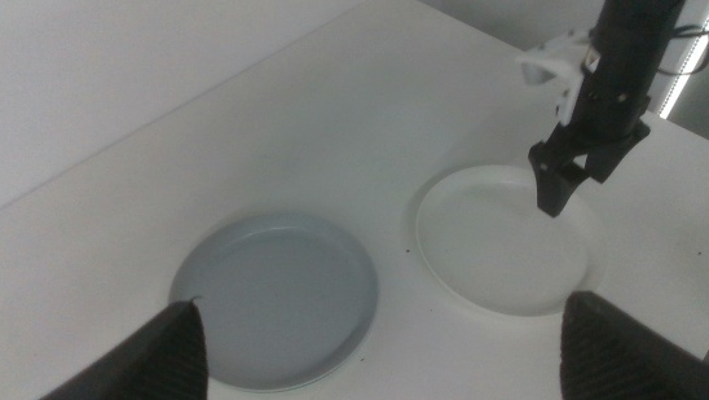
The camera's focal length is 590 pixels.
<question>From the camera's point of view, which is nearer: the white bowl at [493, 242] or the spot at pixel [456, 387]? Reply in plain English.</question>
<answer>Going with the spot at pixel [456, 387].</answer>
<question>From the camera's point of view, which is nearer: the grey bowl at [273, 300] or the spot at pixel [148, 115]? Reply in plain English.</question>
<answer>Going with the grey bowl at [273, 300].</answer>
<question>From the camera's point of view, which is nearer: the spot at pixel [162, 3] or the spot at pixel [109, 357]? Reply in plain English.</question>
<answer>Going with the spot at pixel [109, 357].</answer>
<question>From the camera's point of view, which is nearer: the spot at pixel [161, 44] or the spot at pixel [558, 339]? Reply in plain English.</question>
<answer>Going with the spot at pixel [558, 339].</answer>
